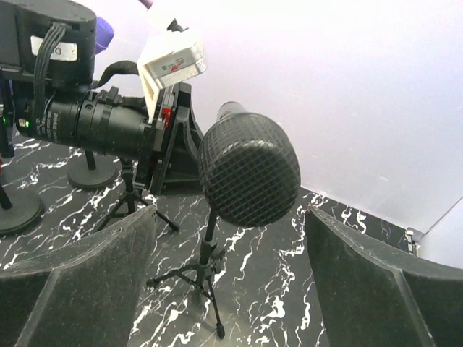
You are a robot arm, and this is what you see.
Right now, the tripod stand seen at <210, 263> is 33.3 cm from the gripper tips.
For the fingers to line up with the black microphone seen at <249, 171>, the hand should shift 0.8 cm to the right.
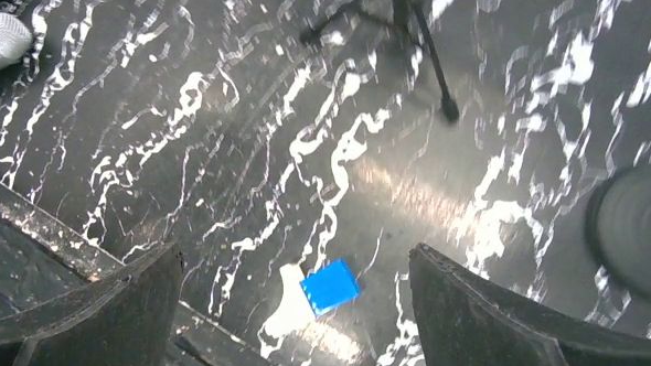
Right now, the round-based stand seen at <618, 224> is 29.8 cm from the gripper tips.
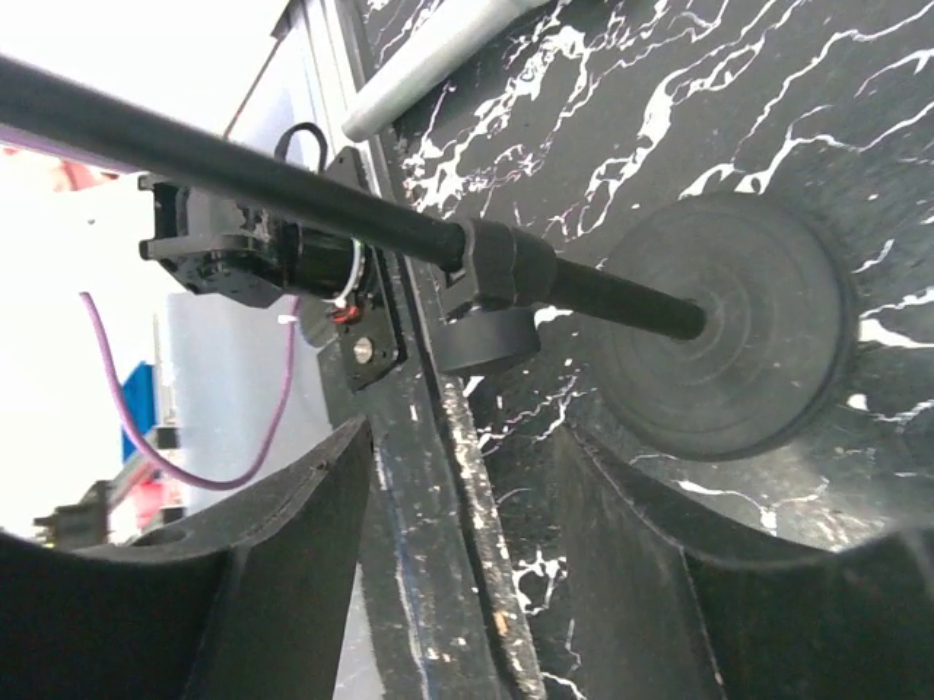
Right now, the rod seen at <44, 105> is 10.7 cm from the gripper tips.
